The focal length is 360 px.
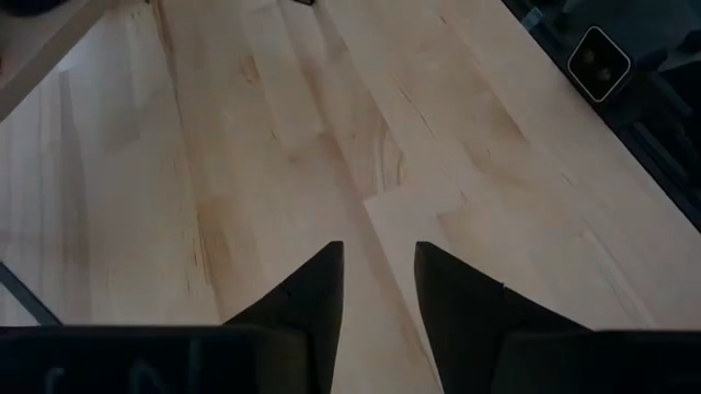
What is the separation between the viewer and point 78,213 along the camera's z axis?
1.119 feet

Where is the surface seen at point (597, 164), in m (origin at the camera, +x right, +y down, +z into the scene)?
(0.180, -0.026, 0.259)

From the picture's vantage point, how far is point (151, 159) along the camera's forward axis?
1.140ft

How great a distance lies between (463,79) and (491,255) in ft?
0.512

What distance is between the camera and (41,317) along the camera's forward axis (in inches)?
11.99

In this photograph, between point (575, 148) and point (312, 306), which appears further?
point (575, 148)

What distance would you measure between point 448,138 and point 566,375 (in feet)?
0.862

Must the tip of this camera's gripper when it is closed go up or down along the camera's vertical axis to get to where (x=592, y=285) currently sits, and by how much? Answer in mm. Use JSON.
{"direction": "down", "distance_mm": 37}

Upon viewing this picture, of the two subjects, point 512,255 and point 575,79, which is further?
point 575,79

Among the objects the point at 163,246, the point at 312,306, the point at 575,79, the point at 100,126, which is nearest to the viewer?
the point at 312,306

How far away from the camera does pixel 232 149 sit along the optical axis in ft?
1.088

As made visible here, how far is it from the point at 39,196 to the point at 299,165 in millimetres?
280

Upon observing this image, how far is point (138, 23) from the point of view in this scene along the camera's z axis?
0.432m

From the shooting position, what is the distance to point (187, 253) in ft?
0.986

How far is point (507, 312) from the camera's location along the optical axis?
64mm

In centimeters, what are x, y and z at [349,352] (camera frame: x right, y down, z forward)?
(-0.2, 10.6, 24.5)

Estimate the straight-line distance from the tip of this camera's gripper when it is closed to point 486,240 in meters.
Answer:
0.169

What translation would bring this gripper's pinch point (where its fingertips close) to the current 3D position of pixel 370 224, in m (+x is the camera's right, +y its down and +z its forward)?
(0.004, 0.000, 0.167)

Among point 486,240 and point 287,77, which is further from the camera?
point 287,77

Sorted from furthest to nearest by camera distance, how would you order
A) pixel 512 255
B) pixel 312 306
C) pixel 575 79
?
pixel 575 79
pixel 512 255
pixel 312 306

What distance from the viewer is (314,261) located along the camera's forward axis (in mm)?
90

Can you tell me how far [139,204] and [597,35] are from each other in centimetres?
39.8

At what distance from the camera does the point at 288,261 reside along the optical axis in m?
0.280

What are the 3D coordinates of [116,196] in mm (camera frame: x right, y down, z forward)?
(-228, -4, 339)

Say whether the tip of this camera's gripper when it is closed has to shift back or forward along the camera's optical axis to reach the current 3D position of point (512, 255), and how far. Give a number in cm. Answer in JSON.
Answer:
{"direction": "forward", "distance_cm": 13.8}

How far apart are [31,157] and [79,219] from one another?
0.119 metres

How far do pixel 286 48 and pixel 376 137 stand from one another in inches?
5.85
